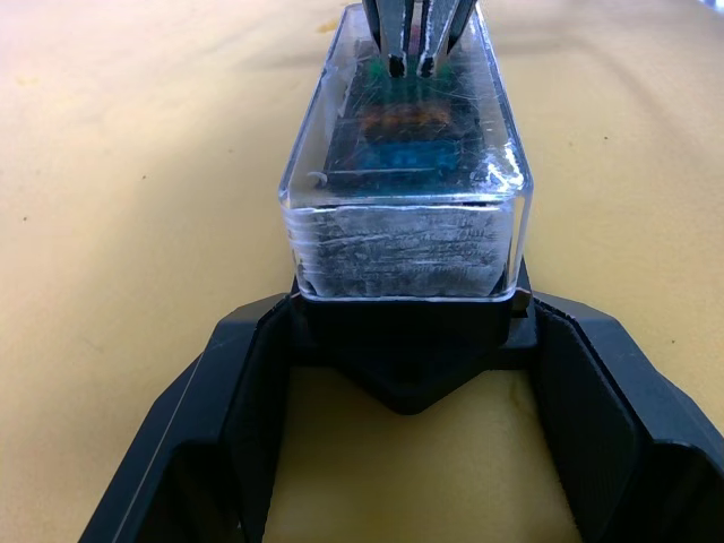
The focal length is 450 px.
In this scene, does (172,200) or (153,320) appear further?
(172,200)

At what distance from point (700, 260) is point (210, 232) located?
4.95 inches

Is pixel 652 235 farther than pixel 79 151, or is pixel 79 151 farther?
pixel 79 151

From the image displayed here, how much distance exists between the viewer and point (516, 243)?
67 mm

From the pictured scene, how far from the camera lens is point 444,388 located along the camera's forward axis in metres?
0.08

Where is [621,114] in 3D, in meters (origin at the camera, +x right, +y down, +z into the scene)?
(0.089, -0.052, 0.148)

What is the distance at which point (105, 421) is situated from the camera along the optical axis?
9.0cm

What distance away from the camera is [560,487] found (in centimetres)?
7.5

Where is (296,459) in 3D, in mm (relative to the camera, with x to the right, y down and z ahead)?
(-12, 35, 81)

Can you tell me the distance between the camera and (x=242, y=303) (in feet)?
0.35

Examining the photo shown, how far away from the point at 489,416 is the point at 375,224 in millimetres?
45

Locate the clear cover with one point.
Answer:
(405,160)

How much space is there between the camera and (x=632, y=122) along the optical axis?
14.5 cm

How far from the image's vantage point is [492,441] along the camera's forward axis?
0.267 ft

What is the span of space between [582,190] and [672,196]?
0.92 inches

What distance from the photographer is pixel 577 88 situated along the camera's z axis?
16.3cm

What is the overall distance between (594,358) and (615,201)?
0.235 feet

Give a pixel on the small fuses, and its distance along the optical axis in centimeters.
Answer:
(403, 126), 8.1 centimeters

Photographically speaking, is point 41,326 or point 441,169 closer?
point 441,169
